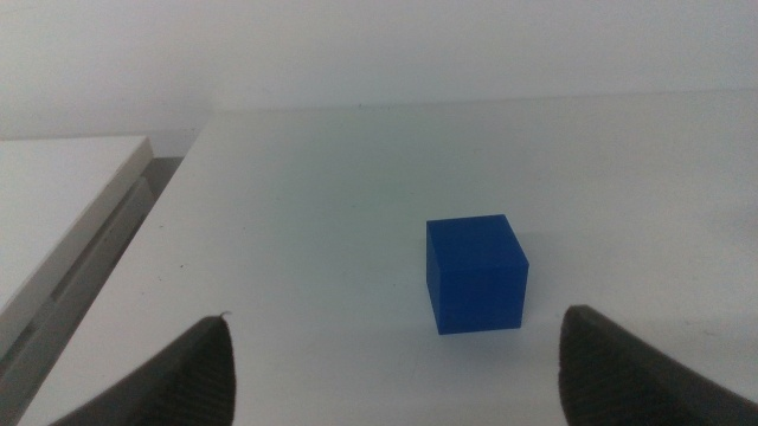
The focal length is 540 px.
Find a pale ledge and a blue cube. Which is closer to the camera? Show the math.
Pale ledge: pixel (59, 225), depth: about 43.3 cm
Blue cube: pixel (475, 275), depth: about 29.1 cm
Depths: 29.1 < 43.3
Closer: blue cube
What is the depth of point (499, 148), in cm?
51.3
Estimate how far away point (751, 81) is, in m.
0.599
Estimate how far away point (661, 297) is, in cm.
33.9
